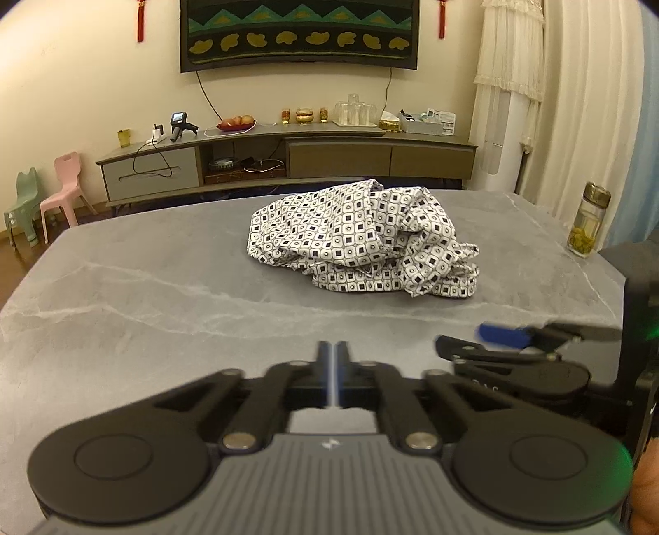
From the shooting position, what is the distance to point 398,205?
1.081 ft

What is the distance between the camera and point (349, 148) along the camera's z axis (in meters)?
1.587

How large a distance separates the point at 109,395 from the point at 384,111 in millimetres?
2036

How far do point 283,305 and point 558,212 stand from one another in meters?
1.973

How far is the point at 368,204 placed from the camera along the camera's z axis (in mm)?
341

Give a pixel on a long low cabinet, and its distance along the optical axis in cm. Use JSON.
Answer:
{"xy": [288, 156], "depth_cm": 156.5}

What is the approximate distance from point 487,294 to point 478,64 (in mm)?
1925

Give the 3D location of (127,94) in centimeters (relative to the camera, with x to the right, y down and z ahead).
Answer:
(-127.3, -115.2, 133.6)

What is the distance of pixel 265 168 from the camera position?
5.456ft

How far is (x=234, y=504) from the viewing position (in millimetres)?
44

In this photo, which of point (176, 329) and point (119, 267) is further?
point (119, 267)

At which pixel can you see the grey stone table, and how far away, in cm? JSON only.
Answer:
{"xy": [144, 296], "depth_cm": 35.8}

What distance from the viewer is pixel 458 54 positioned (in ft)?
5.040

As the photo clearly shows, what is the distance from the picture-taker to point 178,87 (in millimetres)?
1419

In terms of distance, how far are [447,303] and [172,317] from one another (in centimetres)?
33.4

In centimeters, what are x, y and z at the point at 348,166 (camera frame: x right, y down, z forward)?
(8.9, -63.5, 164.9)

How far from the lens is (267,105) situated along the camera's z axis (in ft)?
5.368

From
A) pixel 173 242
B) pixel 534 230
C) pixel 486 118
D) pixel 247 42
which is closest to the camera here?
pixel 173 242

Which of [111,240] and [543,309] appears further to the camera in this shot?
[111,240]
